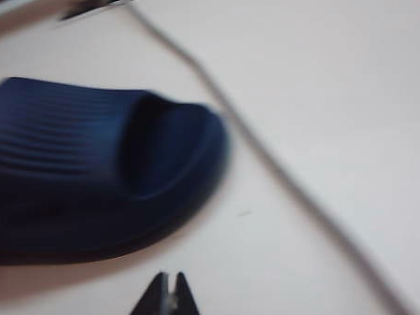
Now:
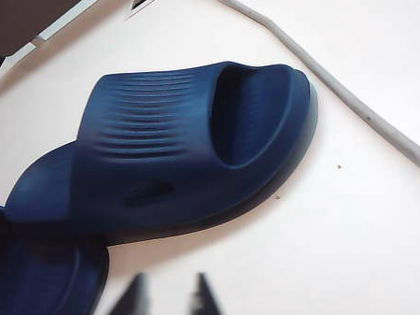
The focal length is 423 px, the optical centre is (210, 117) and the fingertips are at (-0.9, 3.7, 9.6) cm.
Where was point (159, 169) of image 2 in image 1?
[53, 187]
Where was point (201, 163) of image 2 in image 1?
[101, 187]
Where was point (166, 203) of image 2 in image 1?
[57, 225]
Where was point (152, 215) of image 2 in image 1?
[40, 237]
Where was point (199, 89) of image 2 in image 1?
[113, 112]
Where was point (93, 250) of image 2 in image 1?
out of view
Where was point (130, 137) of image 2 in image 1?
[26, 148]
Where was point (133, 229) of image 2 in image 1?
[16, 249]
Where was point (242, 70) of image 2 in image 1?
[160, 102]
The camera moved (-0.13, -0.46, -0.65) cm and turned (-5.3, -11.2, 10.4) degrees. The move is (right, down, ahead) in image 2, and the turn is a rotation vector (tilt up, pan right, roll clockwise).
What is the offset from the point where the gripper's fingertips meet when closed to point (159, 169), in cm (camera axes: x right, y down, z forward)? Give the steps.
Same point in image 1: (53, 187)
Lens distortion: small
With the camera's turn undone = (53, 187) rotated by (5.3, 11.2, -10.4) degrees = (153, 163)
Shift in x = 153 - 159 = -6 px, too small to triangulate
Depth: about 26.5 cm
Right of the camera = (x - centre x) * depth / focal length = (159 - 210) * 26.5 / 423 = -3.2 cm
Down from the camera = (y - centre y) * depth / focal length = (169 - 117) * 26.5 / 423 = 3.3 cm
From the fingertips = (right, down, depth) - fingertips = (-3.2, 3.3, 26.5) - (-0.9, 3.7, 9.6) = (-2.3, -0.4, 16.9) cm
Is that point where the fingertips would close? no
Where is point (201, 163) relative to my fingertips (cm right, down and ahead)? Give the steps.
Same point in image 1: (101, 187)
Lens distortion: small
With the camera's turn undone = (101, 187) rotated by (5.3, 11.2, -10.4) degrees = (197, 156)
Shift in y = 156 - 163 = -7 px, too small to triangulate
Depth: about 25.7 cm
Right of the camera = (x - centre x) * depth / focal length = (201 - 210) * 25.7 / 423 = -0.5 cm
Down from the camera = (y - centre y) * depth / focal length = (163 - 117) * 25.7 / 423 = 2.8 cm
From the fingertips = (right, down, depth) - fingertips = (-0.5, 2.8, 25.7) - (-0.9, 3.7, 9.6) = (0.4, -0.9, 16.1) cm
Is that point where the fingertips would close? no
